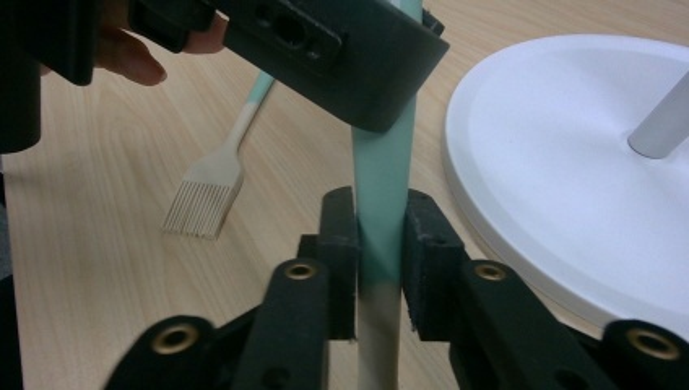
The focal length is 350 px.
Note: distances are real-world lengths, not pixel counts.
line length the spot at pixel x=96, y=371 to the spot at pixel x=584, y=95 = 0.287 m
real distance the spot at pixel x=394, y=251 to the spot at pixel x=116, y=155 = 0.207 m
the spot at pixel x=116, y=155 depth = 0.217 m
